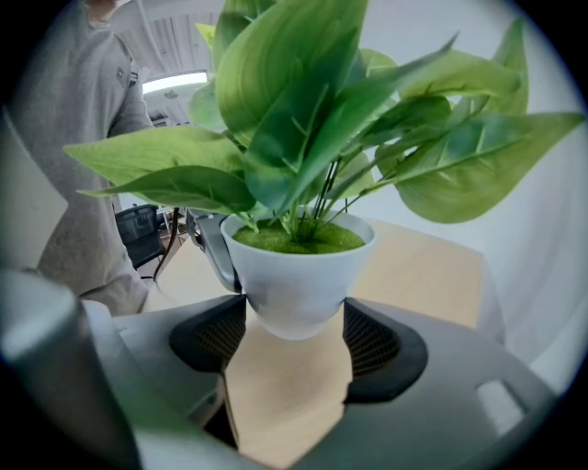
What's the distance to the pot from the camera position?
2 inches
